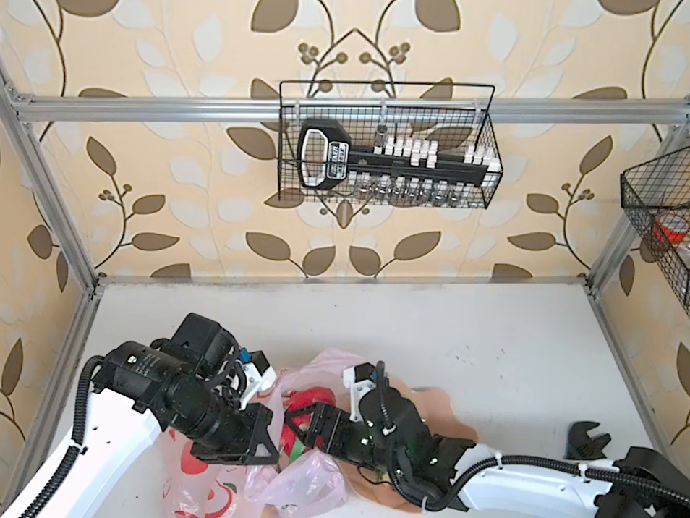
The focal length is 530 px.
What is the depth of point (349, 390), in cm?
78.8
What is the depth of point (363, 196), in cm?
91.0
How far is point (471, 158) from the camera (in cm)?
83.3
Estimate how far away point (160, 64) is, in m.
0.886
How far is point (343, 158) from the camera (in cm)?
85.3
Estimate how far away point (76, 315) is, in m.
1.238
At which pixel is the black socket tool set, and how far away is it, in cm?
(392, 170), 85.9 cm
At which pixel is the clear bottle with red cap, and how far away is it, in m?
(673, 231), 0.820 m
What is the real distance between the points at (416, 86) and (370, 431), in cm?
60.9
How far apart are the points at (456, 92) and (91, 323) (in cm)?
86.9
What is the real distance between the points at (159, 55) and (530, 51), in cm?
60.8
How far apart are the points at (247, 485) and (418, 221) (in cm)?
70.7
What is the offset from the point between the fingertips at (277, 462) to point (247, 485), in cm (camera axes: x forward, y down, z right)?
-2.6, 2.2, -3.6
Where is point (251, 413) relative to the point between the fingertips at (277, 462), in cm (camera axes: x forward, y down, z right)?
-7.0, -7.5, -2.7
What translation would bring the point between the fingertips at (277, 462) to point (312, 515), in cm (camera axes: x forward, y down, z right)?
6.9, 9.3, 4.7
